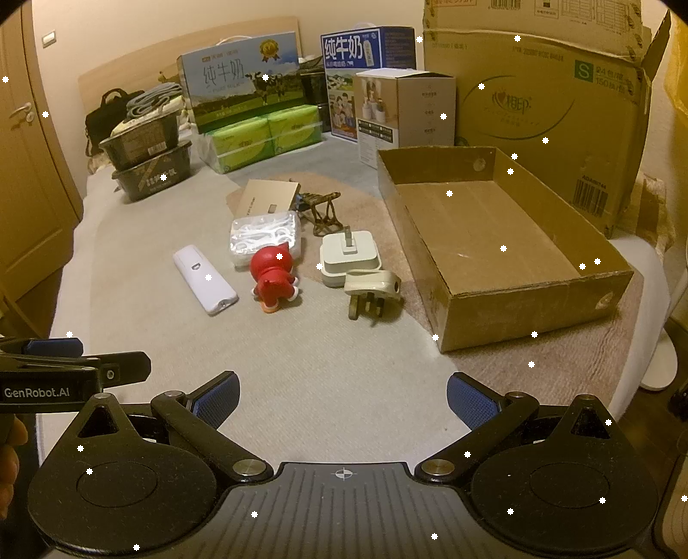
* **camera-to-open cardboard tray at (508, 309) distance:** 233 mm
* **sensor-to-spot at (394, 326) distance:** 291 mm
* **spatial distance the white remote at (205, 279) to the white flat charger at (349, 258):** 168 mm
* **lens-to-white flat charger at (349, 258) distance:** 324 mm
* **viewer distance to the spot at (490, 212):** 422 mm
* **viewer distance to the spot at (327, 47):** 582 mm
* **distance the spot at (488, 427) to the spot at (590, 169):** 468 mm
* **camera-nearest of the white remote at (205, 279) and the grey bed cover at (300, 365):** the grey bed cover
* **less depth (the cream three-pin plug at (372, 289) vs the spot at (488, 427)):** the spot at (488, 427)
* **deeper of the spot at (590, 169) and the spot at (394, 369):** the spot at (590, 169)
